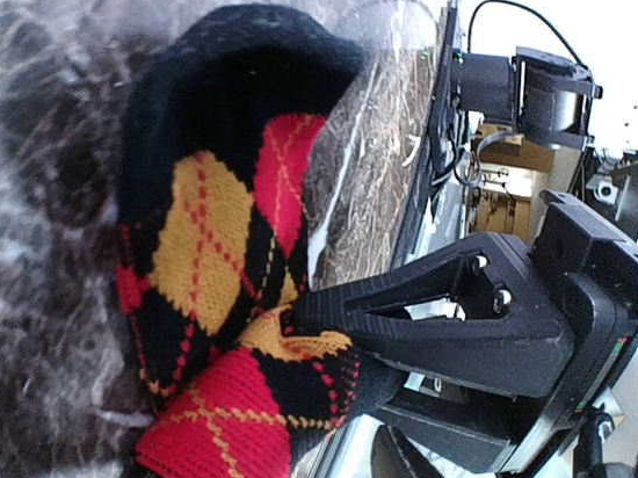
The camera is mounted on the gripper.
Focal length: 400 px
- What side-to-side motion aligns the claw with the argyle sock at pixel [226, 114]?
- Maybe 13 mm left.
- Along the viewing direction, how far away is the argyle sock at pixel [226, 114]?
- That's 90 mm.
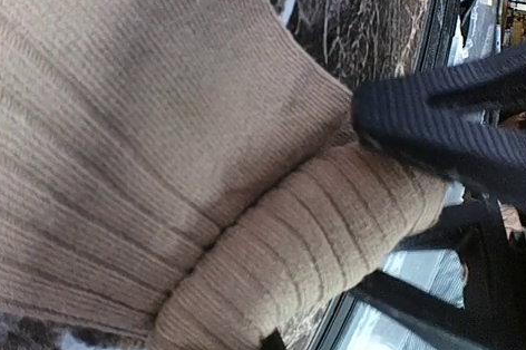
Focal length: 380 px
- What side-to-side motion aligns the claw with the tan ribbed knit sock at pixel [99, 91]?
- Maybe 22 mm left.
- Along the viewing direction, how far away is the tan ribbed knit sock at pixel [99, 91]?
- That's 57 mm.
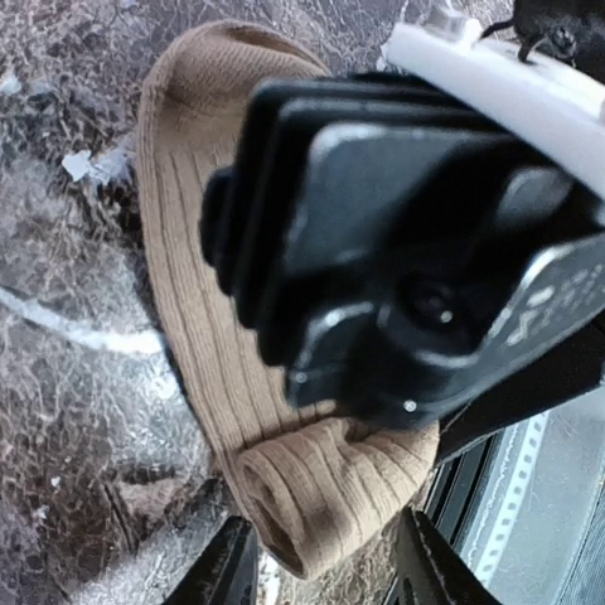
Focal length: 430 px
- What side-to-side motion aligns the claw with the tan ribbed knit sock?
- Maybe 2 mm left.
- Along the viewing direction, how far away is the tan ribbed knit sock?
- That's 102 mm.
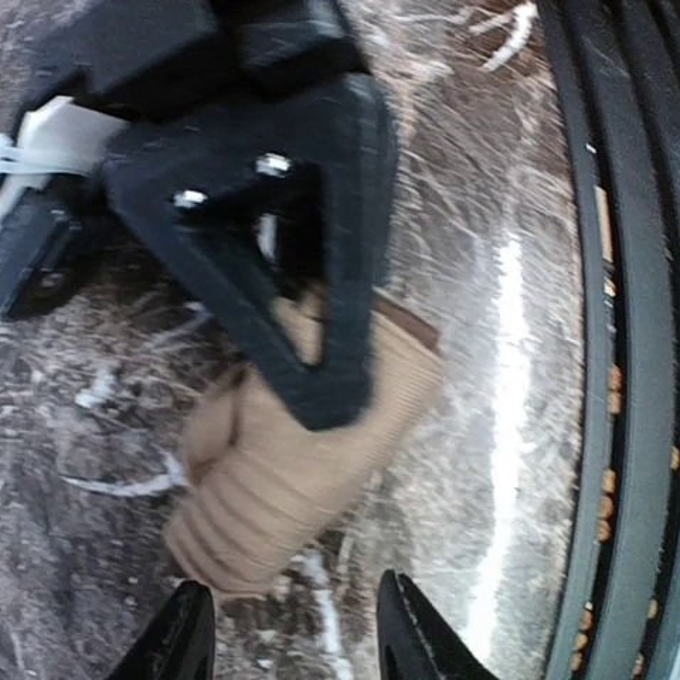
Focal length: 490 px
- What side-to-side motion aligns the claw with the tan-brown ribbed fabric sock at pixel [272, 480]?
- Maybe 5 mm left.
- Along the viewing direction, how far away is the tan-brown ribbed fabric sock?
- That's 117 mm.
